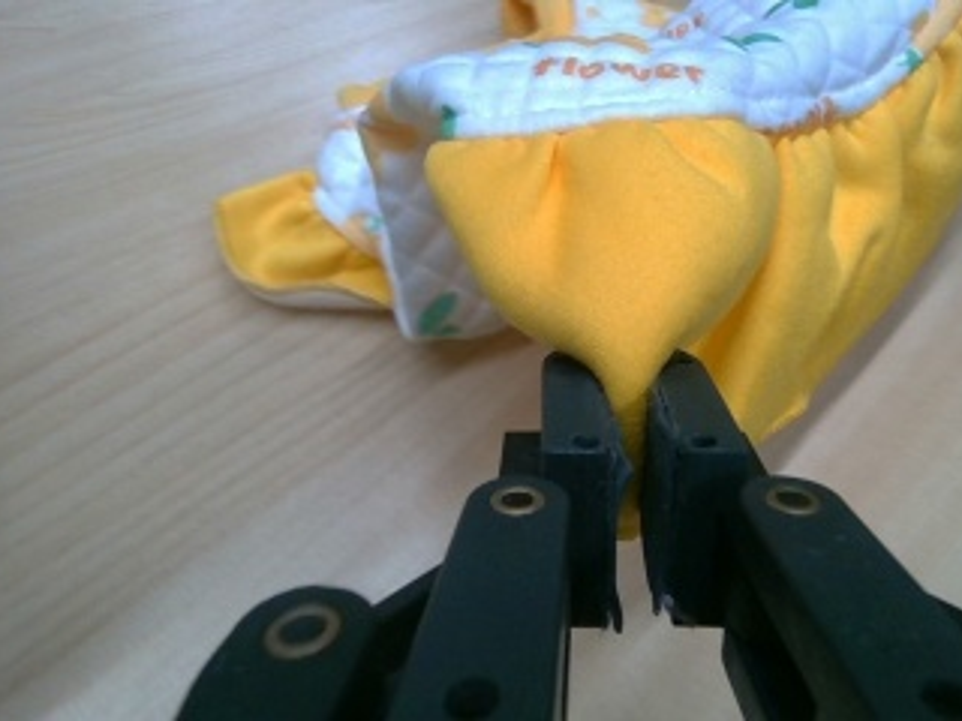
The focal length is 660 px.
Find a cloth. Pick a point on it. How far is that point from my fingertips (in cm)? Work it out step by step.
Where the fingertips would meet: at (606, 404), depth ≈ 11.4 cm
Cloth: at (653, 181), depth ≈ 10.6 cm
Ahead = object depth − fingertip depth = 10.6 − 11.4 = -0.8 cm
Right of the fingertips ≈ 0.7 cm
Down from the fingertips ≈ -3.7 cm
Straight-line distance = √(ahead² + right² + down²) = √((-0.8)² + 0.7² + (-3.7)²) = 3.8 cm
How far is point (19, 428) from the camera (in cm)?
16.9
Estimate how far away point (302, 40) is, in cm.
27.5
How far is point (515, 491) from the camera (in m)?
0.074
